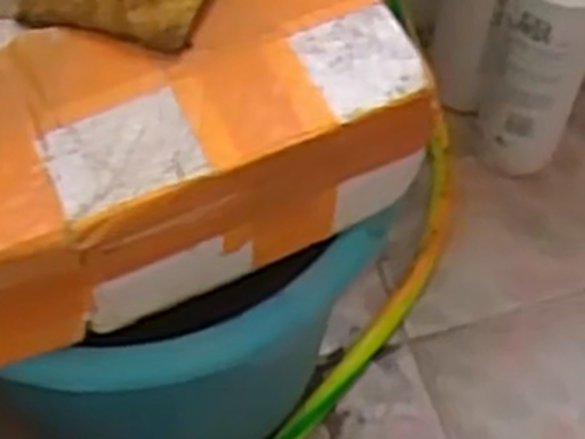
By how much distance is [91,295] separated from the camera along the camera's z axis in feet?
1.78

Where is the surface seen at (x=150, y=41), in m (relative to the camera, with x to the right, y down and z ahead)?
(-0.069, -0.087, 0.545)

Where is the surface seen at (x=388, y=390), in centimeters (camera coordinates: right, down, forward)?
(7.5, 13.4, 89.3)

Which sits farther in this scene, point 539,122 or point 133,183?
point 539,122

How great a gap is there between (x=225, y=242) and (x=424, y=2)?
0.51 meters

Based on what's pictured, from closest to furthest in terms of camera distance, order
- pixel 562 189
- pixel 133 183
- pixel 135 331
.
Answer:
pixel 133 183 → pixel 135 331 → pixel 562 189

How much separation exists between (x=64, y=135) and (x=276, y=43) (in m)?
0.12

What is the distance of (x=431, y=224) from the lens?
942 millimetres

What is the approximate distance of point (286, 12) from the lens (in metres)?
0.56

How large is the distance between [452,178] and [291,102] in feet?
1.51

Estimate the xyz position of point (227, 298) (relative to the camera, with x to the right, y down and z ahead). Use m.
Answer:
(-0.035, 0.042, 0.603)

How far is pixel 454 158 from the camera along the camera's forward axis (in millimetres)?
1008

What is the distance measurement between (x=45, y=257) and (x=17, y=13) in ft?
0.48

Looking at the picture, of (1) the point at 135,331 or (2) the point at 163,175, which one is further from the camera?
(1) the point at 135,331

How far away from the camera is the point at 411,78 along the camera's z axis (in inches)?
21.23

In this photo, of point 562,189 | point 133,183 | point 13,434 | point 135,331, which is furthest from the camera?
point 562,189

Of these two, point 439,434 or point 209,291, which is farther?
point 439,434

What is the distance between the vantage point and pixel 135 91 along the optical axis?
0.54m

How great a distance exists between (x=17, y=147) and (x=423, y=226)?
19.09 inches

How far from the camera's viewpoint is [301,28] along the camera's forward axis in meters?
0.56

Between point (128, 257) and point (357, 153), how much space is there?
4.80 inches

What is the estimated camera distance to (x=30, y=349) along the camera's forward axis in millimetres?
564

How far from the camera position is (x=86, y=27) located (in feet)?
1.81
